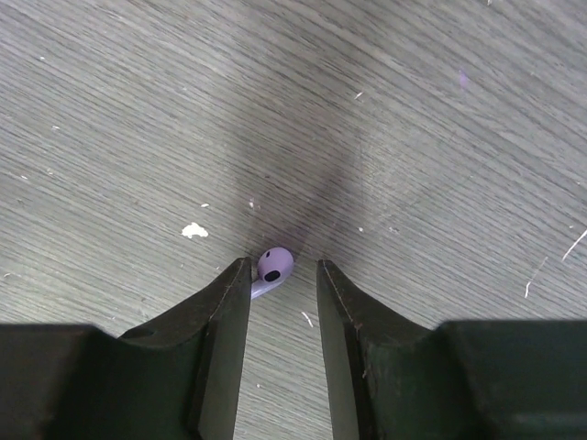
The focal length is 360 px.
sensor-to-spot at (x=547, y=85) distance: 11.7 cm.
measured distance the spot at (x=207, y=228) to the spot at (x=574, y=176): 14.0 cm.
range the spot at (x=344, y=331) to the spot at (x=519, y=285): 11.1 cm.
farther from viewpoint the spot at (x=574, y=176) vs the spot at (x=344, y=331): The spot at (x=574, y=176).
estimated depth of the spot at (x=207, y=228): 14.7 cm.
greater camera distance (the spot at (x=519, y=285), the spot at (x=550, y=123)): The spot at (x=519, y=285).
